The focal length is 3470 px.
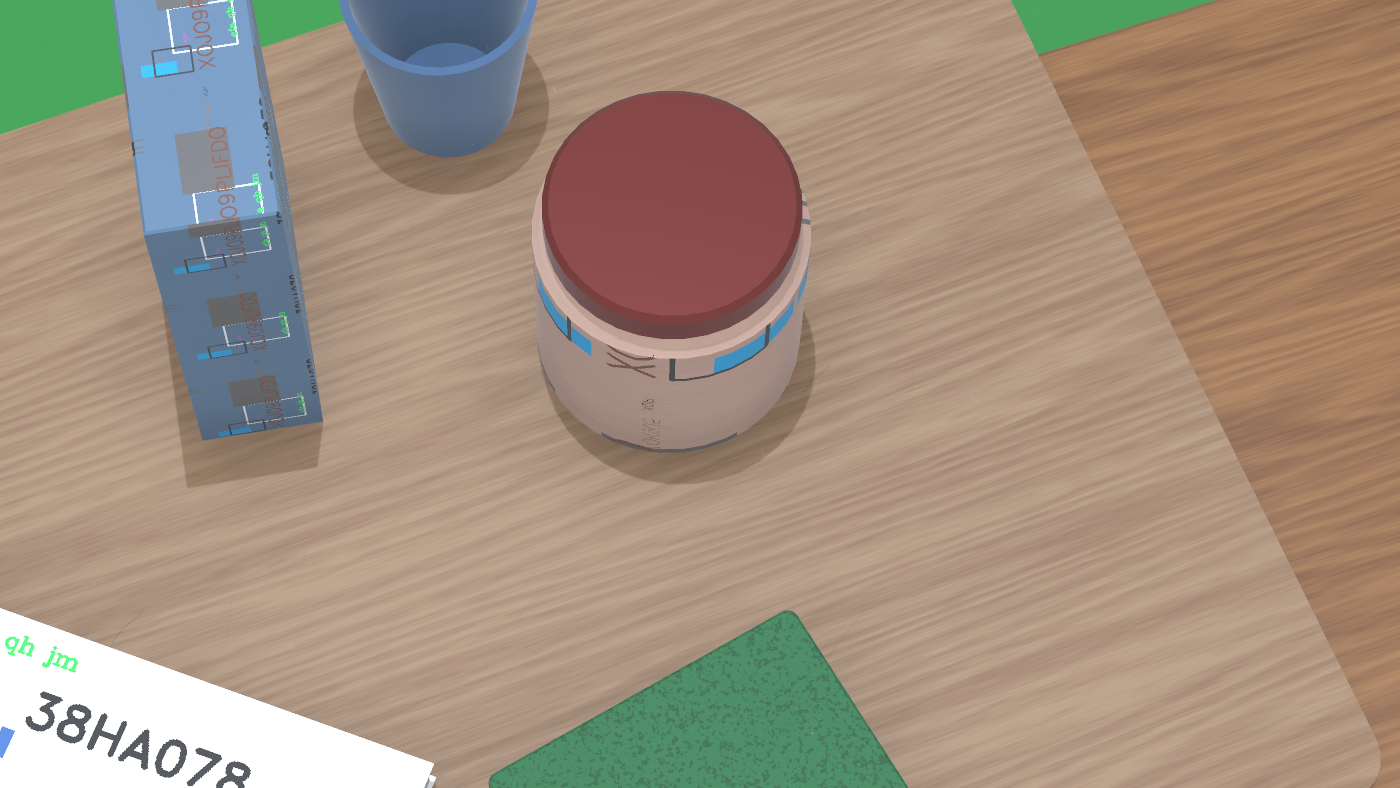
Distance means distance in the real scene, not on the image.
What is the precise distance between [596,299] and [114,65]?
0.69 meters

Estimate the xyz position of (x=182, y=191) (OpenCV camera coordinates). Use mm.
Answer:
(-151, -59, 1015)

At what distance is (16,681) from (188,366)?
0.11 m

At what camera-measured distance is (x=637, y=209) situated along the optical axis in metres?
1.08

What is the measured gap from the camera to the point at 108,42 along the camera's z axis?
5.504ft

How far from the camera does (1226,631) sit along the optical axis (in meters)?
1.13

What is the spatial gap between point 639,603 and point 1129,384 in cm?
18.2

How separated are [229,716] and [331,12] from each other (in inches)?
27.21

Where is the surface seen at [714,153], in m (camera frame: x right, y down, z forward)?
(0.005, -0.075, 1.084)

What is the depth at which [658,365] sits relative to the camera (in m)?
1.08

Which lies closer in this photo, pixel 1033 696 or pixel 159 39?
pixel 159 39

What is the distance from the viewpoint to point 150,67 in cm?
103.1

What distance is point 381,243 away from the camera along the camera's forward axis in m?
1.18

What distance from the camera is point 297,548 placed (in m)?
1.14

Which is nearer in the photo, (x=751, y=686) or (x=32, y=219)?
(x=751, y=686)

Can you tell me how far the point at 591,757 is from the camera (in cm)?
107.3

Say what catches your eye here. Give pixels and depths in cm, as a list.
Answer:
- box [218,211]: 101.3 cm
- jar [670,271]: 106.8 cm
